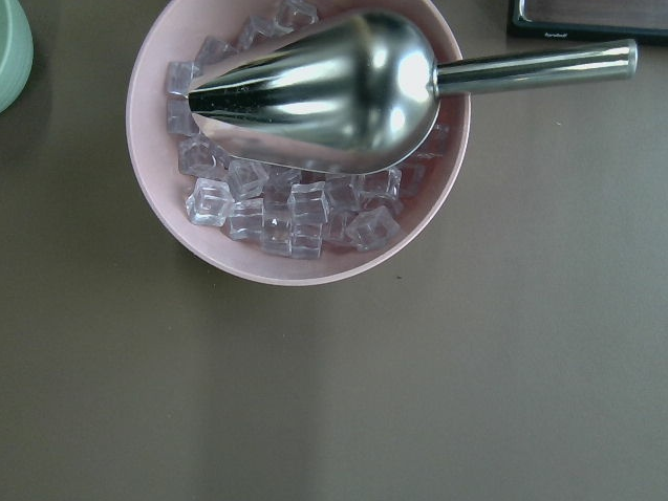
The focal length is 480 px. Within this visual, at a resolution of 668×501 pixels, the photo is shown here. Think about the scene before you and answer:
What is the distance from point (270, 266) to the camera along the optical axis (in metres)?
0.304

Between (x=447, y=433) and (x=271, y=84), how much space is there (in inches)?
10.72

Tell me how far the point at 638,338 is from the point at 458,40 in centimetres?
25.6

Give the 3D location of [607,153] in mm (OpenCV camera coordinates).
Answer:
(201, -71, 355)

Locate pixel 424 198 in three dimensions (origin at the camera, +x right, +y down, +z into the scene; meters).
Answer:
(0.055, -0.032, 0.295)

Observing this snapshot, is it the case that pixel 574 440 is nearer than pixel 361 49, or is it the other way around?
pixel 361 49

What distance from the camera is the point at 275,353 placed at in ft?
1.217

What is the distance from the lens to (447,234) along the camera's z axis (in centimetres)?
36.3

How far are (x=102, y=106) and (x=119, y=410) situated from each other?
24.1cm

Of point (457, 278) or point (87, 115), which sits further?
point (87, 115)

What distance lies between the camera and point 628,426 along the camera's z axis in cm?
34.9

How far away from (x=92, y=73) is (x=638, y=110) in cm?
41.9

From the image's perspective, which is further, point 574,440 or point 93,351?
point 93,351

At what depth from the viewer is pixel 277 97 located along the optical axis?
270 millimetres

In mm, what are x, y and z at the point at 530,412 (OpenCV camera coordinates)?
(143, 119, 355)

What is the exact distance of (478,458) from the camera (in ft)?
1.171

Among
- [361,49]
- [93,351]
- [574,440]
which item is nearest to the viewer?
[361,49]

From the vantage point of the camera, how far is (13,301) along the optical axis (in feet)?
1.274

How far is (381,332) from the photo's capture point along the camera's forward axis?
0.365 metres

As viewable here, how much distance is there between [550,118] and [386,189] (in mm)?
150

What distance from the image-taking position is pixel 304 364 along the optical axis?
0.369 meters

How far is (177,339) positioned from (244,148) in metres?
0.168

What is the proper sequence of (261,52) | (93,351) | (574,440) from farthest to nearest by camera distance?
(93,351) > (574,440) > (261,52)
